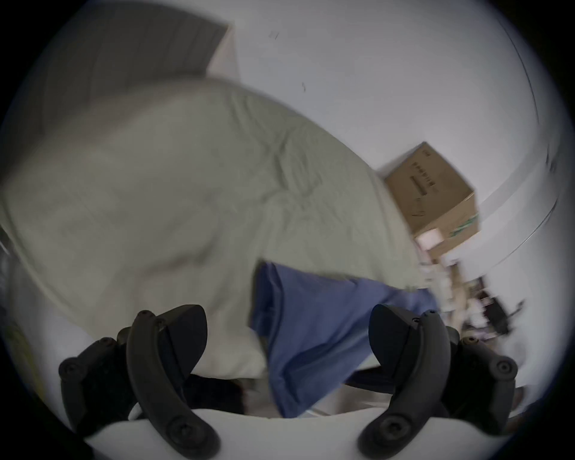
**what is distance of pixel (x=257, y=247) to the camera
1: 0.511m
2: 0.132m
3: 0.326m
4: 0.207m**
4

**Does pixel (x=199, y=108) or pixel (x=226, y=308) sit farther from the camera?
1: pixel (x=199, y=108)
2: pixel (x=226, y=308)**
1

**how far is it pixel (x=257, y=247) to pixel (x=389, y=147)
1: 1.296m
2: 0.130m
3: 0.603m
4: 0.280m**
1

